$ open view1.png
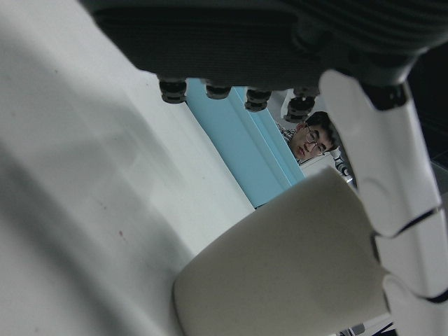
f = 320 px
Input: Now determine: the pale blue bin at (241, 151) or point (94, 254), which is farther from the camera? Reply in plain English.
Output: It's the pale blue bin at (241, 151).
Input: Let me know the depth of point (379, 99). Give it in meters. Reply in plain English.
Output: About 0.070 metres.
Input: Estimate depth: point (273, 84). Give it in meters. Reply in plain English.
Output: Roughly 0.091 metres.
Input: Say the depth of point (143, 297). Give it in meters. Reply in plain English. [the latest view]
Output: Roughly 0.151 metres.
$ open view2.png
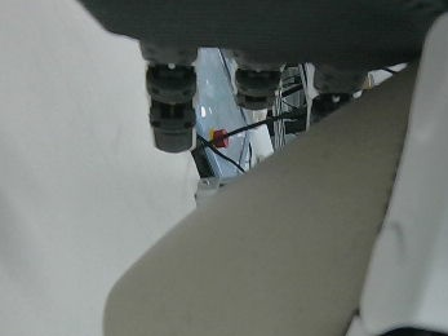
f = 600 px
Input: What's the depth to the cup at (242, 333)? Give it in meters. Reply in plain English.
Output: 0.114 metres or so.
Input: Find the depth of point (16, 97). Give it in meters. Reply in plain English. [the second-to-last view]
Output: Around 0.140 metres.
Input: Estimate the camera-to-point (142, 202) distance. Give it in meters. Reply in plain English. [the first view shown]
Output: Maybe 0.200 metres.
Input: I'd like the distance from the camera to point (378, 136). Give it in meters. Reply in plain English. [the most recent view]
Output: The camera is 0.108 metres from point (378, 136).
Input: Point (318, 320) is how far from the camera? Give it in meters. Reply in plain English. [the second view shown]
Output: Point (318, 320) sits about 0.109 metres away.
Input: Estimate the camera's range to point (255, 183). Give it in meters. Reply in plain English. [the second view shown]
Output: 0.119 metres or so.
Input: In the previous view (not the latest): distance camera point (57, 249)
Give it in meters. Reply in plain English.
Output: Depth: 0.116 metres.
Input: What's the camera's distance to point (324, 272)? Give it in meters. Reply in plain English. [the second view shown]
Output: I'd say 0.108 metres.
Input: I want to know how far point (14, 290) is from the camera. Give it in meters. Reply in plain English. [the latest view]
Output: About 0.328 metres from the camera.
